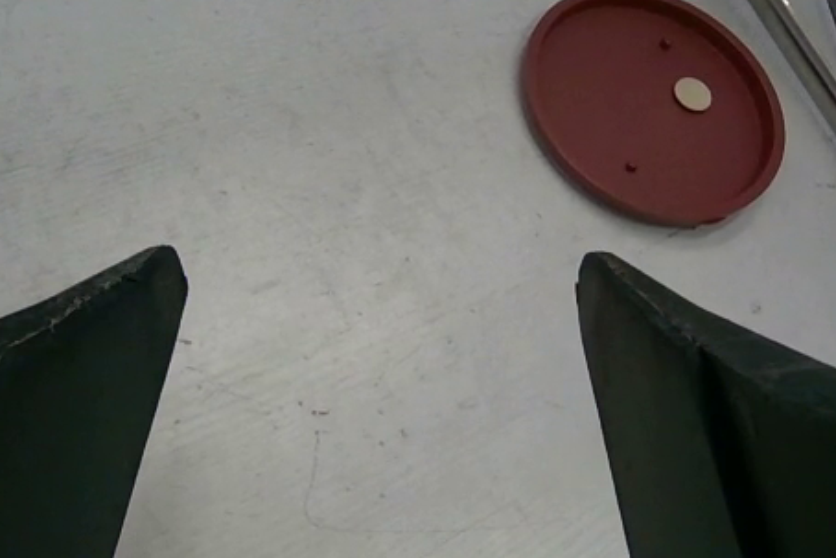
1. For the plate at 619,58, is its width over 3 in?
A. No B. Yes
B
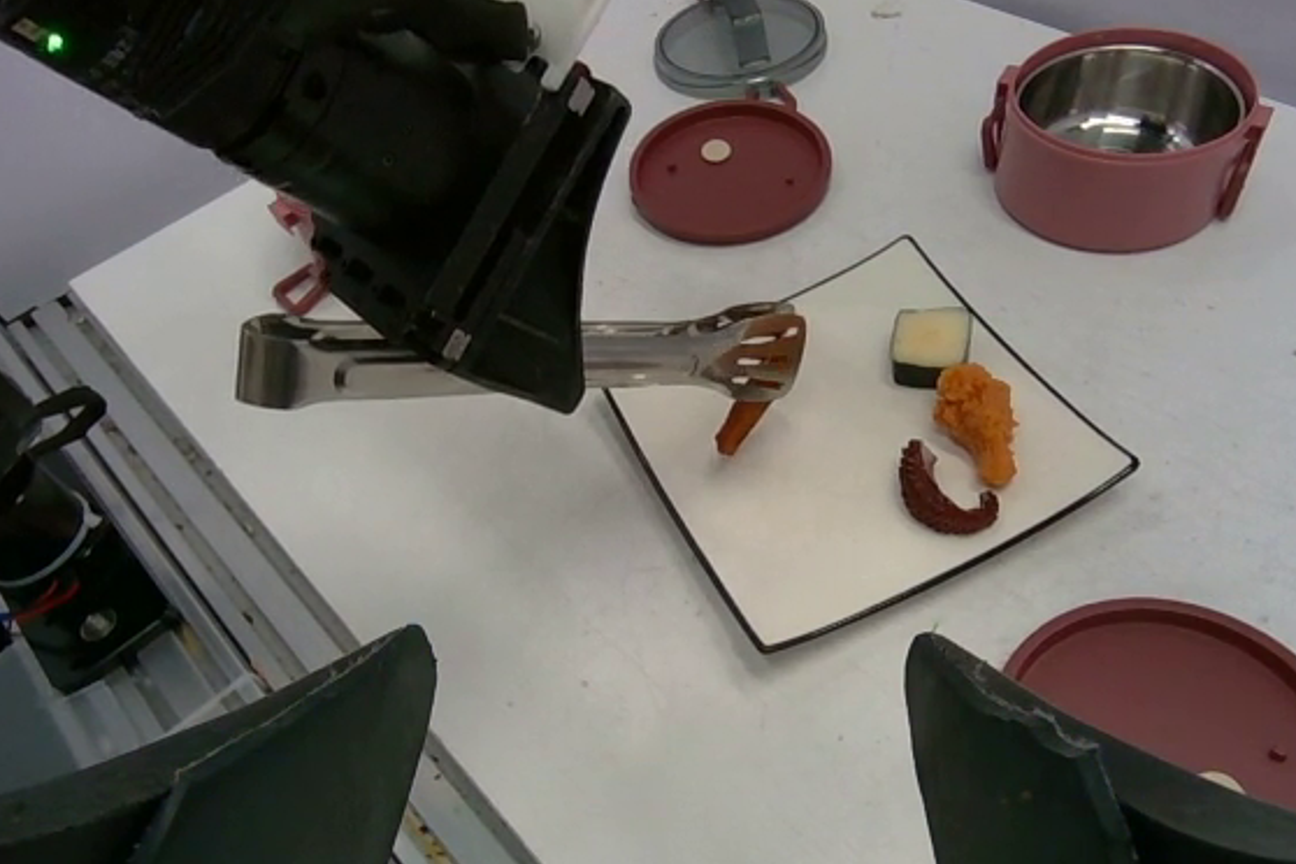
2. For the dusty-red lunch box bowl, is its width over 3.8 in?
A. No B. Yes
B
